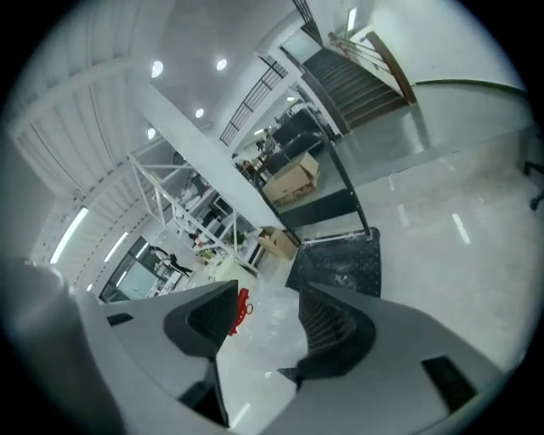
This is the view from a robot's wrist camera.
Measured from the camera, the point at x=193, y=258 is 5.05 m away.
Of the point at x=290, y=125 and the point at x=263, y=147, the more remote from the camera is the point at x=263, y=147.
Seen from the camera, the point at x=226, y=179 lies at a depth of 1.29 m.
